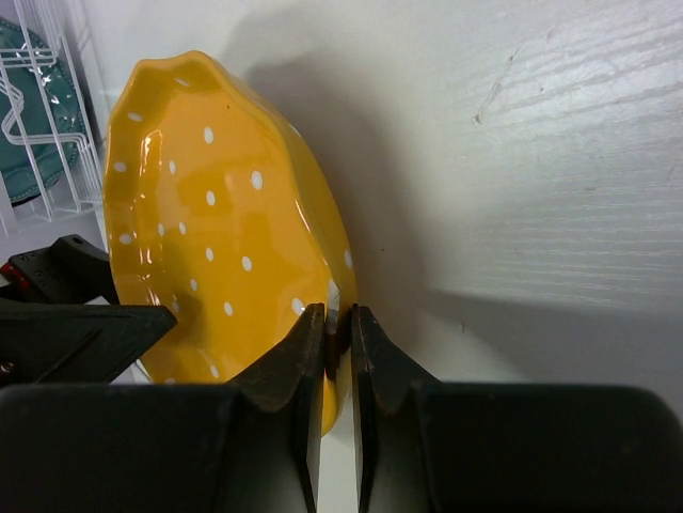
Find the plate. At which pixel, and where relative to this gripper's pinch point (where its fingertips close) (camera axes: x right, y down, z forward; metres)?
[203, 235], offset (-0.068, -0.030, 0.063)

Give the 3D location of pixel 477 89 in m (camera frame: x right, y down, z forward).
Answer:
(0.040, -0.047, 0.119)

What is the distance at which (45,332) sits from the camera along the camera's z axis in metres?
0.204

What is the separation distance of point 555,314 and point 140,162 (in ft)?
0.721

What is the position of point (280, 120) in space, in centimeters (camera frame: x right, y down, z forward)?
(-2.0, -4.7, 14.7)

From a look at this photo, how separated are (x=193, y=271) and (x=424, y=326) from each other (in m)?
0.132

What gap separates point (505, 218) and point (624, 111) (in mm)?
39

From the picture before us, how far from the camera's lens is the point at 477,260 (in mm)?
133

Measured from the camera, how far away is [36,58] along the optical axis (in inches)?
17.55

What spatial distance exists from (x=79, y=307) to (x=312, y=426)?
6.86 inches

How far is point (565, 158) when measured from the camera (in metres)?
0.105

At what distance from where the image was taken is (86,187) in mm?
593

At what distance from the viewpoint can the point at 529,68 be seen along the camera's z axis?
0.350ft

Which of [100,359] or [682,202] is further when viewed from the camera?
[100,359]

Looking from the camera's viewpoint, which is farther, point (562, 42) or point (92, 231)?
point (92, 231)

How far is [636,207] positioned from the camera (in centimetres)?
9.6

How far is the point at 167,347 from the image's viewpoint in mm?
251
